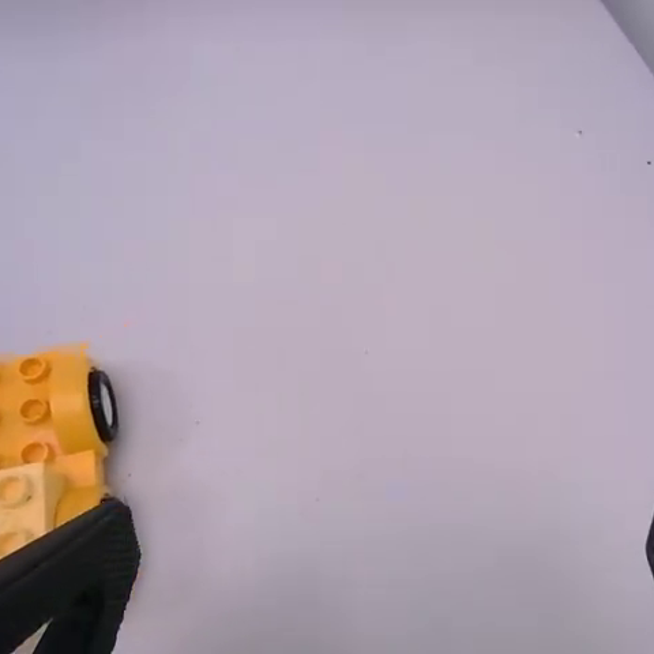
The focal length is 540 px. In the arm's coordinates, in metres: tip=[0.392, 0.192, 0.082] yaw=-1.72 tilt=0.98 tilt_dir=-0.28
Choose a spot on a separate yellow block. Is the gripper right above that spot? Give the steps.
Separate yellow block: pixel (2, 510)
Going straight down, the gripper lands at: (329, 582)
Gap right in the picture ≈ -0.098 m
Gap up in the picture ≈ 0.015 m
Picture right, in the arm's axes = (cos(yaw), sin(yaw)) = (cos(-1.72), sin(-1.72)) = (-0.149, -0.989)
Picture up, in the arm's axes = (-sin(yaw), cos(yaw)) = (0.989, -0.149)
Move = gap right · picture right + gap up · picture up = -0.098 · (-0.149, -0.989) + 0.015 · (0.989, -0.149) = (0.029, 0.095) m
Target = tip + move = (0.392, 0.192) + (0.029, 0.095) = (0.421, 0.287) m
Length of the move = √(0.029² + 0.095²) = 0.099 m
Lined up (within 0.02 m)? 0.099 ≥ 0.02, so no
